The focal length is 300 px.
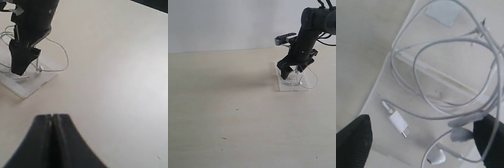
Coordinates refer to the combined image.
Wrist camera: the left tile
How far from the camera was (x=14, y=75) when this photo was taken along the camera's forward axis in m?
0.600

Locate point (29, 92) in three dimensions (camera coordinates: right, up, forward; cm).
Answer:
(-10.3, -1.6, 57.3)

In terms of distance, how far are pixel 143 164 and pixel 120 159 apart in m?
0.035

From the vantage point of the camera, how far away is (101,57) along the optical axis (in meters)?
0.701

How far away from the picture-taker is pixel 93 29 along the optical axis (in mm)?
795

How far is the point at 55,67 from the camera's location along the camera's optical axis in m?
0.645

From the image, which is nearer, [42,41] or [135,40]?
[42,41]

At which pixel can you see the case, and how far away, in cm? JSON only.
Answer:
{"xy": [31, 87], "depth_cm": 58.5}

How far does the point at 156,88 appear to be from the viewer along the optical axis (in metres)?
0.651

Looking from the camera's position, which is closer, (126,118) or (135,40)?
(126,118)

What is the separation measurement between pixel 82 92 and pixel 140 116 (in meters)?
0.116

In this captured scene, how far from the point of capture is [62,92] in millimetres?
593

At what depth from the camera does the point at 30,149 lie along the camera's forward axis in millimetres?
89

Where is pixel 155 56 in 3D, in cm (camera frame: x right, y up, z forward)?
(16.7, 6.7, 74.5)

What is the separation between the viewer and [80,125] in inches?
21.11

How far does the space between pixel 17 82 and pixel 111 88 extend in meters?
0.188

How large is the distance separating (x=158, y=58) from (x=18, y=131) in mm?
391

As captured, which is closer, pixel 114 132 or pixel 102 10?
pixel 114 132
